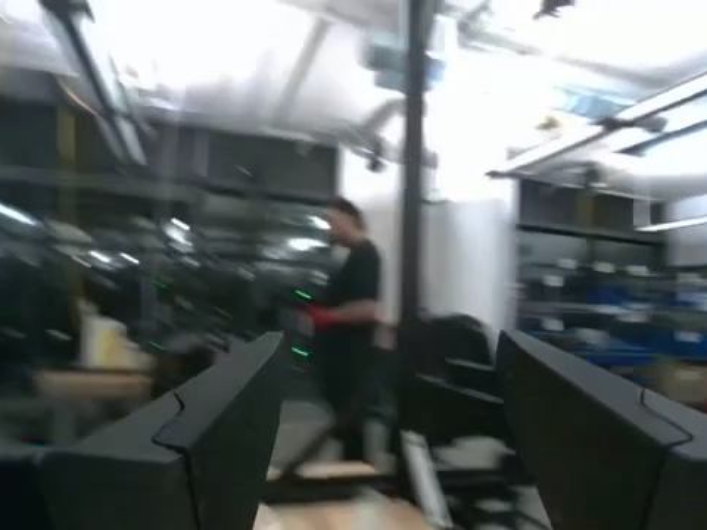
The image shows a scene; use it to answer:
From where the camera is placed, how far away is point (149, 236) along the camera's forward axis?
14.479 ft

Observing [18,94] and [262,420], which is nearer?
[262,420]

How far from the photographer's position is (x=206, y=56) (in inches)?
141.40

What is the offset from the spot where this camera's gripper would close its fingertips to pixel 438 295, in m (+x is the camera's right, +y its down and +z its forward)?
(0.863, 0.292, 4.811)

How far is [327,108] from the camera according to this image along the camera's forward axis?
4339mm

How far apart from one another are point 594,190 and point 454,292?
2170 mm

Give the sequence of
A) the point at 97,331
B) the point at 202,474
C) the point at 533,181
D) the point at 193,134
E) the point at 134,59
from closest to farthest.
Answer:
the point at 202,474
the point at 97,331
the point at 134,59
the point at 193,134
the point at 533,181

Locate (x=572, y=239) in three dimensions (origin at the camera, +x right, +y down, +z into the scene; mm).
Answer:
(2444, -287, 5312)

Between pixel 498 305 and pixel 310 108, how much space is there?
8.652 ft

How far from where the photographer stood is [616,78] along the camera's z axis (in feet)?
11.098

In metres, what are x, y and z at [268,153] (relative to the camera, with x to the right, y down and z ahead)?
(-0.864, -1.134, 4.883)

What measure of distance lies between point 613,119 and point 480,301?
225.5cm

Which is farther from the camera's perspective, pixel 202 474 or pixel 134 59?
pixel 134 59

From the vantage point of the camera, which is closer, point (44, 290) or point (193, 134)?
point (44, 290)

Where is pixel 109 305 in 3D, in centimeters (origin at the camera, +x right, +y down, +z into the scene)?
(-214.7, 35.8, 418.0)

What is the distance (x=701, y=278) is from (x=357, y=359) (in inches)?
185.84

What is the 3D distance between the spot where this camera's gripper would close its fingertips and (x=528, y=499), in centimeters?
91.0

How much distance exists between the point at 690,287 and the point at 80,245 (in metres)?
6.191

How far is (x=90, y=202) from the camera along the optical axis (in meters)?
4.305

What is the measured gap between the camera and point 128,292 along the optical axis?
4248mm

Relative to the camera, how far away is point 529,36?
3.109m

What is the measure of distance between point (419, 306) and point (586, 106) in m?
3.251

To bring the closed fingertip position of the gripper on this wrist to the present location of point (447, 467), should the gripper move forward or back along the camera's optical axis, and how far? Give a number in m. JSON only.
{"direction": "forward", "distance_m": 0.769}

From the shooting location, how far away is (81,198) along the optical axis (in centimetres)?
428.6

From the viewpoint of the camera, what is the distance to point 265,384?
0.086 metres

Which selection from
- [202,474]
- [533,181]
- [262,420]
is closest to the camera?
[202,474]

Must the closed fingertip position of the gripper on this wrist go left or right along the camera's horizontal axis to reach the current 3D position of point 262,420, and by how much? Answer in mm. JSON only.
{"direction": "left", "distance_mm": 26}
